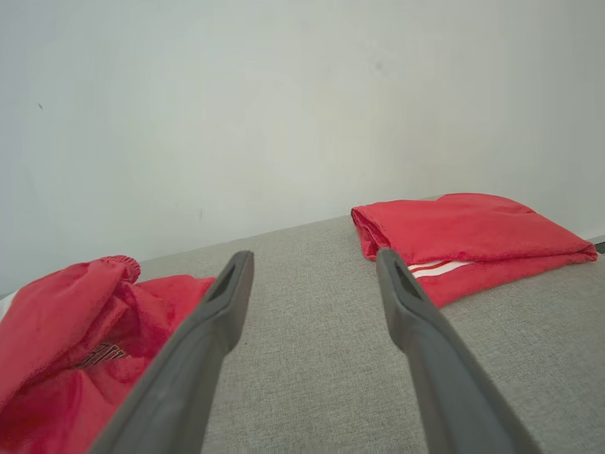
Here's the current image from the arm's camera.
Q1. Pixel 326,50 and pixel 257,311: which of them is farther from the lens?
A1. Pixel 326,50.

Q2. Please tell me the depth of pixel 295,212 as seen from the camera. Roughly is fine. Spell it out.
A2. Six hundred thirty millimetres.

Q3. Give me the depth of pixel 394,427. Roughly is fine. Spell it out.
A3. One hundred eighty-three millimetres.

